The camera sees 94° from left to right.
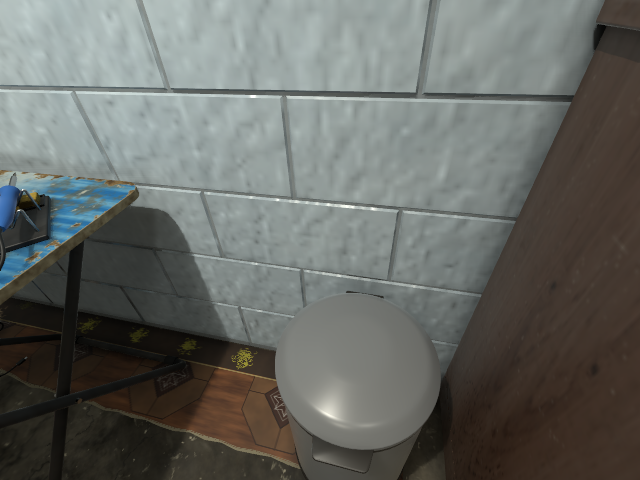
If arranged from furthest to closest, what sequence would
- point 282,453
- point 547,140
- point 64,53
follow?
point 282,453 → point 64,53 → point 547,140

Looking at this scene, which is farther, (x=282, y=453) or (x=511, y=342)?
(x=282, y=453)

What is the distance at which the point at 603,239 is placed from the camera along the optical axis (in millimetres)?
262

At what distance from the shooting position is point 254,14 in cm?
35.5

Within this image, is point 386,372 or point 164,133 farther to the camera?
point 164,133

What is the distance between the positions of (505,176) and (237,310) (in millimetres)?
648

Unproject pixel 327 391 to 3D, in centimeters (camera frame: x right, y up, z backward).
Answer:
(1.0, -20.2, -39.7)

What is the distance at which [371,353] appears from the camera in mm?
428

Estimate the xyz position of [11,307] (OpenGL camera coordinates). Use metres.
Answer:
(-1.056, -0.231, -1.022)

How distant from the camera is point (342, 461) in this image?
0.357m

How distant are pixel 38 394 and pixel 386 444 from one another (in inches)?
37.02

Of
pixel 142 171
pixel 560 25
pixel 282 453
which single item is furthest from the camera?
pixel 282 453

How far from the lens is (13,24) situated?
16.97 inches

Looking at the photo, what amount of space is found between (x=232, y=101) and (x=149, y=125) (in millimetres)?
162

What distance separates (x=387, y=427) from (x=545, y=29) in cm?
47.6

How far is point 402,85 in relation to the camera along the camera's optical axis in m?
0.366

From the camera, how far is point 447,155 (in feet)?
1.335

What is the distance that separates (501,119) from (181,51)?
0.423m

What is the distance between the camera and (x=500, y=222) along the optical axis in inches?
17.74

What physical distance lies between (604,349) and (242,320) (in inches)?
28.22

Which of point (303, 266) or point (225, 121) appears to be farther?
point (303, 266)

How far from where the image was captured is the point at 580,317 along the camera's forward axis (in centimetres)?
27.9

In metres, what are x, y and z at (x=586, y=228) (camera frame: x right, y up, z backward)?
(0.255, 0.011, -0.285)
